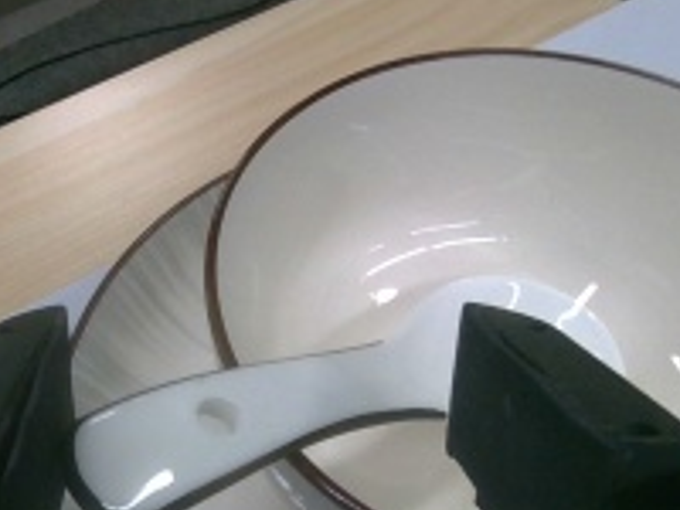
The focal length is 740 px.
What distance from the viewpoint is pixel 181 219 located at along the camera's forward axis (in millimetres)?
187

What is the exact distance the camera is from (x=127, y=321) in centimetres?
17.1

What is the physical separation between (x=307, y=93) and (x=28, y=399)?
250 mm

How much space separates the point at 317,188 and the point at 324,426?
6.4cm

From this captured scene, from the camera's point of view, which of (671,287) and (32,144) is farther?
(32,144)

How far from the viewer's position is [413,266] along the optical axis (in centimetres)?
17.9

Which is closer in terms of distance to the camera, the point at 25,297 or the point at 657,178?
the point at 657,178

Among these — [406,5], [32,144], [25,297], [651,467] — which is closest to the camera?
[651,467]

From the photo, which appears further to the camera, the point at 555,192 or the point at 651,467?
the point at 555,192

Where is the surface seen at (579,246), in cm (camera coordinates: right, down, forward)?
(5.3, -0.1, 18.2)

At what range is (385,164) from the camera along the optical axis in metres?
0.167

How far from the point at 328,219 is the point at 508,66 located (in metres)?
0.050

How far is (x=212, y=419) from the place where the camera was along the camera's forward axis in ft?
0.316

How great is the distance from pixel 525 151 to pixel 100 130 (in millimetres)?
174

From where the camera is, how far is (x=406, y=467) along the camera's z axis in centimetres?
18.0

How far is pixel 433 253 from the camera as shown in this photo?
180mm

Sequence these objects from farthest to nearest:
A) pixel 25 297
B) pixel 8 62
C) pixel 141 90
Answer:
pixel 8 62 → pixel 141 90 → pixel 25 297

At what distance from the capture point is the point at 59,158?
0.271m

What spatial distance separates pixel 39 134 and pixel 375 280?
171mm

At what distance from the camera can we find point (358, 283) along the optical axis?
0.173 metres

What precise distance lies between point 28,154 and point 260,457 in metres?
0.217

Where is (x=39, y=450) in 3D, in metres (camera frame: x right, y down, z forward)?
(-0.031, 0.020, 0.071)

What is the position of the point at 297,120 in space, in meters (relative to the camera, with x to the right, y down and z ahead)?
(-0.009, -0.027, 0.154)
